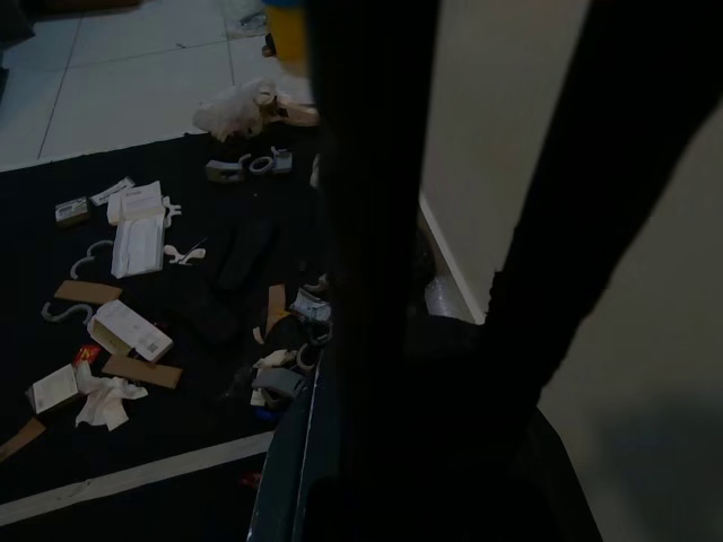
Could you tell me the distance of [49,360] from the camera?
0.788 m

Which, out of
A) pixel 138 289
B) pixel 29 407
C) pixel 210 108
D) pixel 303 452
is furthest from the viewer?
pixel 210 108

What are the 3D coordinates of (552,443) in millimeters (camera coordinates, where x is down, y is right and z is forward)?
(30, 31, 77)

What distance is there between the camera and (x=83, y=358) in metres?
0.778

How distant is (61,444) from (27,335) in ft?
0.772

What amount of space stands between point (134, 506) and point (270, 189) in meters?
0.632

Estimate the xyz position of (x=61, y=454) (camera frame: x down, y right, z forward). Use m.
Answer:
(0.284, -0.454, 0.690)

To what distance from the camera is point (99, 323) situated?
2.655 ft

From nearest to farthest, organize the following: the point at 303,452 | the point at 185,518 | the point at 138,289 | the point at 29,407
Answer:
the point at 303,452 < the point at 185,518 < the point at 29,407 < the point at 138,289

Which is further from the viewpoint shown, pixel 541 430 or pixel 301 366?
pixel 301 366

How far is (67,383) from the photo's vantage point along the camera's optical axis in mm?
746

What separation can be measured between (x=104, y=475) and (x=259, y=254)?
0.426 metres

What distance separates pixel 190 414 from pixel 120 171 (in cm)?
65.7

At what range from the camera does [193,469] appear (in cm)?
66.8

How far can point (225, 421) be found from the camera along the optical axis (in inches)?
27.84

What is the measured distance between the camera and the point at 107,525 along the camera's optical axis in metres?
0.630

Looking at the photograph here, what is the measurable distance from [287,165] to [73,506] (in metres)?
0.724

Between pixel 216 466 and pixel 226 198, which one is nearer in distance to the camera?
pixel 216 466

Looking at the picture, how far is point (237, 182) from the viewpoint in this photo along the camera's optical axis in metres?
1.029

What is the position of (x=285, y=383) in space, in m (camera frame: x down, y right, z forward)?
(0.180, -0.121, 0.703)

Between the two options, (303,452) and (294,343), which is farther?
(294,343)

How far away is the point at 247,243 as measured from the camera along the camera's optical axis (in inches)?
35.24

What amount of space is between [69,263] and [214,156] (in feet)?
1.252
